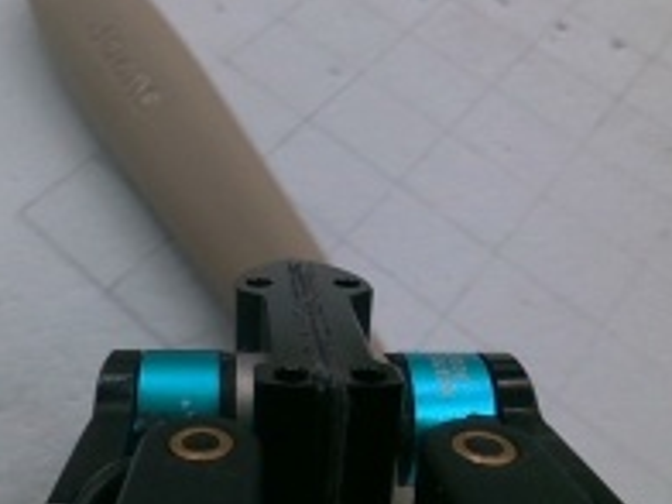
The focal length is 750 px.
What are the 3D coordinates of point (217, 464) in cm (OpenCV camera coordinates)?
(-1.0, 1.8, 6.1)

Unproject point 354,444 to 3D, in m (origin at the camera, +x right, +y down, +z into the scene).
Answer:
(0.002, 0.018, 0.071)

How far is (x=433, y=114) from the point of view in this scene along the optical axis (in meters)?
0.171

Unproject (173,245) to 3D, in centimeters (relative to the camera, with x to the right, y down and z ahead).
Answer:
(-3.1, -0.1, 13.7)

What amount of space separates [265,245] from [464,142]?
70 mm

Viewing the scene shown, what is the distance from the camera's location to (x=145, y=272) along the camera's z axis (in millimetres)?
133

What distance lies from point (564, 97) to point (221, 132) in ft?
0.295

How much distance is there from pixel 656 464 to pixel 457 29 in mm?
108

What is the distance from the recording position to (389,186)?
0.514 feet

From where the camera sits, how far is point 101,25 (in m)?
0.142

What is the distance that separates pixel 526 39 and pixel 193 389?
148 millimetres

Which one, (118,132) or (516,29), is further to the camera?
(516,29)

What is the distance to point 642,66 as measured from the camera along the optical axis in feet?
0.641

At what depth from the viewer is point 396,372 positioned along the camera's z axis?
7.4cm

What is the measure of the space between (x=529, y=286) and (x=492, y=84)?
54 mm

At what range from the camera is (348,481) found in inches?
2.83

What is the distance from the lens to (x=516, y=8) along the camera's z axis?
7.78 inches

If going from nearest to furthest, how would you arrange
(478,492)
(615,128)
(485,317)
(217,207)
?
(478,492)
(217,207)
(485,317)
(615,128)

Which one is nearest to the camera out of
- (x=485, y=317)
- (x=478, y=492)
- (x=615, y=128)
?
(x=478, y=492)

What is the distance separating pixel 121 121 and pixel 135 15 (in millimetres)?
23

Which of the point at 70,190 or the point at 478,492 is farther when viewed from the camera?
the point at 70,190

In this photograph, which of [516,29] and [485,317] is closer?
[485,317]

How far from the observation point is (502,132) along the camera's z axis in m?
0.173
